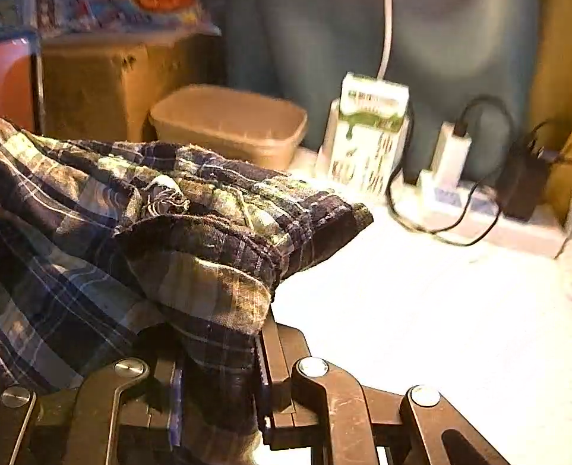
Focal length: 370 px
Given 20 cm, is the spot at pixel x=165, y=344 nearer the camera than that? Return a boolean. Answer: True
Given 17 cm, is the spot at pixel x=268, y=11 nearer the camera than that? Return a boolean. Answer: False
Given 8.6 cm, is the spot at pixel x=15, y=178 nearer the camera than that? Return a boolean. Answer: False
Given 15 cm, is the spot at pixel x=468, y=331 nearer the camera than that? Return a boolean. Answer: False
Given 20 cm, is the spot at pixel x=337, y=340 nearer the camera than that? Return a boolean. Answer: False
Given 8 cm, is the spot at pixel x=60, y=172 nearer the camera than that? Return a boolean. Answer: False
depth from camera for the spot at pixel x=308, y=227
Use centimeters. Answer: 11.9 cm.
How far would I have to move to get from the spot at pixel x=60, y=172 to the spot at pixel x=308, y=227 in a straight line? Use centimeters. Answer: 10.5 cm.
